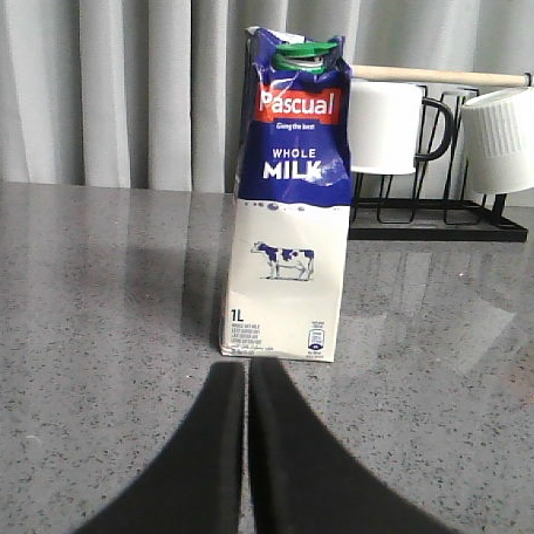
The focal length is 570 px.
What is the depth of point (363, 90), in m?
0.573
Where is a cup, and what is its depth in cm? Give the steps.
Location: (383, 108)
Edges: (397, 174), (403, 84)
Apparent span = √((403 - 397)² + (174 - 84)²) = 90 px
Real span ≈ 8.8 cm
Depth = focal length × real span / apparent span = 570 × 8.8 / 90 = 55.7 cm
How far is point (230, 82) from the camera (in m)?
0.762
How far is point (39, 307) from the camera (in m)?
0.419
